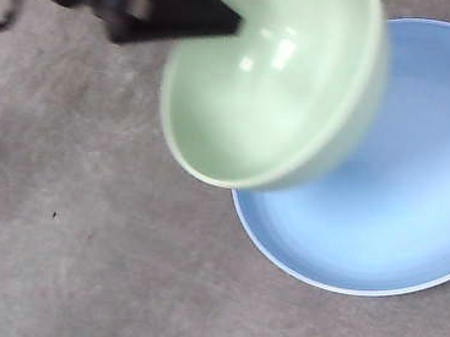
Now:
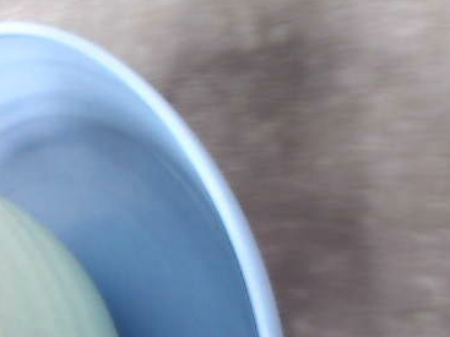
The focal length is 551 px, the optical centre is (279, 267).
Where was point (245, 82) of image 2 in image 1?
[408, 11]
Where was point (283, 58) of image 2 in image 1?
[435, 4]
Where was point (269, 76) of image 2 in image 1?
[424, 11]
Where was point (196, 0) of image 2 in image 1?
out of view
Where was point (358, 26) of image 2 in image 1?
out of view
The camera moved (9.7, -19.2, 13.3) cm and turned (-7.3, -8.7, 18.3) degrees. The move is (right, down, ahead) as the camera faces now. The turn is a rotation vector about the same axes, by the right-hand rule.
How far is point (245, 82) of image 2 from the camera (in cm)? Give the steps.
Same point in image 1: (408, 11)
Lens distortion: small
Corrected for the turn = (408, 11) rotated by (7.3, 8.7, -18.3) degrees = (401, -137)
Parallax in y = -137 - 82 = -219 px
Pixels from centre = -137 - 267 = -404 px
Depth = (focal length * move down - pixels from centre * move ahead) / parallax = (551 * (-19.2) - (-404) * 13.3) / (-219) = (-10579.2 - (-5373.2)) / (-219) = -5206 / (-219) = 23.8 cm
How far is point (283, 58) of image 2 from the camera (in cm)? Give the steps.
Same point in image 1: (435, 4)
Lens distortion: small
Corrected for the turn = (435, 4) rotated by (7.3, 8.7, -18.3) degrees = (429, -159)
Parallax in y = -159 - 58 = -217 px
Pixels from centre = -159 - 267 = -426 px
Depth = (focal length * move down - pixels from centre * move ahead) / parallax = (551 * (-19.2) - (-426) * 13.3) / (-217) = (-10579.2 - (-5665.8)) / (-217) = -4913.4 / (-217) = 22.6 cm
